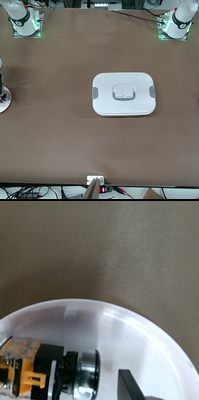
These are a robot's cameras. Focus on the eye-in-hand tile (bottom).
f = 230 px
Tell me how far the end effector's fingertips are from the orange switch at pixel (43,376).
Answer:
approx. 0.9 in
How far do I shift left or right to line up with the white plate at pixel (143,343)?
Answer:
right: 2.6 in
gripper cam: up or down to line up with the white plate at pixel (143,343)?
Answer:
up
